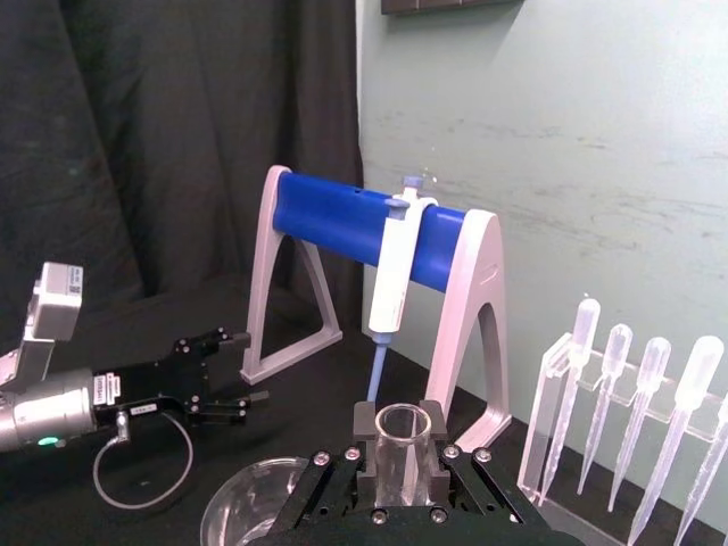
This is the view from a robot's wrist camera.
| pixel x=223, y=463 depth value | 48 cm |
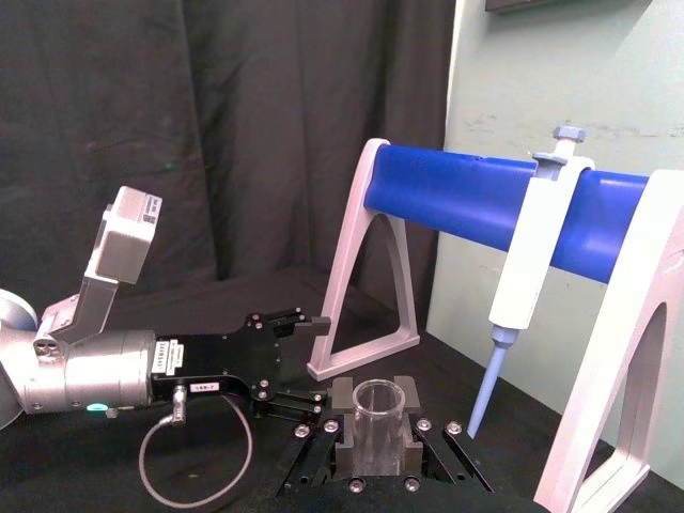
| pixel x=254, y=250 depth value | 81 cm |
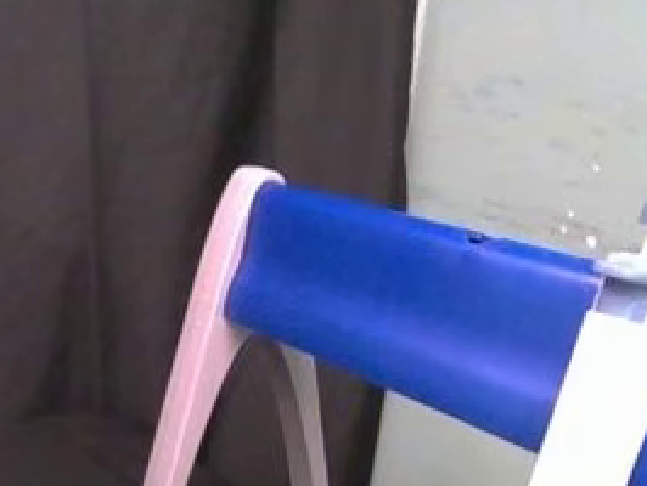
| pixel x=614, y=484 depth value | 31 cm |
